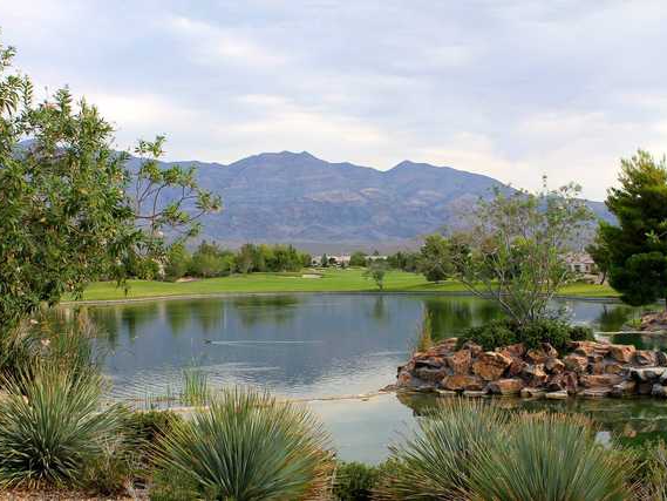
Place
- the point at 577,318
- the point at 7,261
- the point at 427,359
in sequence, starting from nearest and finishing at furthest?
the point at 7,261, the point at 427,359, the point at 577,318

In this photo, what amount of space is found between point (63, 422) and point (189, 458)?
2.18 metres

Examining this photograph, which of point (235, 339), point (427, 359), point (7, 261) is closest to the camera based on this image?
point (7, 261)

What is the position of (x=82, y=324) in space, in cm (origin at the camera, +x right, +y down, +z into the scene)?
(-625, 184, 1780)

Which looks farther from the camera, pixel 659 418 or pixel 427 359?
pixel 427 359

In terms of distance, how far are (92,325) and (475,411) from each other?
43.7 ft

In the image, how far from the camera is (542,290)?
72.2 feet

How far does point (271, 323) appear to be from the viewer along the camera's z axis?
43.0 meters

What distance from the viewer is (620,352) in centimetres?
1931

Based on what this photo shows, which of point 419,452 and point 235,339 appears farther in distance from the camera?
point 235,339

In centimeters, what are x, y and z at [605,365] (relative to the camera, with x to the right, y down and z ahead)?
(724, 306, 1926)

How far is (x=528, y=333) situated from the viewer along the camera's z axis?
66.1 ft

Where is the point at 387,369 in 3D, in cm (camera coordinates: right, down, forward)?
(188, 413, 2508)

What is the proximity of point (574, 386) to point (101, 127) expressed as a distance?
15.0 metres

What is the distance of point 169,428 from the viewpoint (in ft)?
33.1

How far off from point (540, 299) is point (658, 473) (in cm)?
1519

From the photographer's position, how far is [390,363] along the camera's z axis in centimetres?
2654

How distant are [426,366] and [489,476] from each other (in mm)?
14088

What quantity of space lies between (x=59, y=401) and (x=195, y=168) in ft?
11.1

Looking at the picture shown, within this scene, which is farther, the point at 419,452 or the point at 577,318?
the point at 577,318

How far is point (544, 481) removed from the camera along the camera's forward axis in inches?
248

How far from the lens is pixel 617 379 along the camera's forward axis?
18.7m

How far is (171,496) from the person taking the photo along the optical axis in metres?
6.58
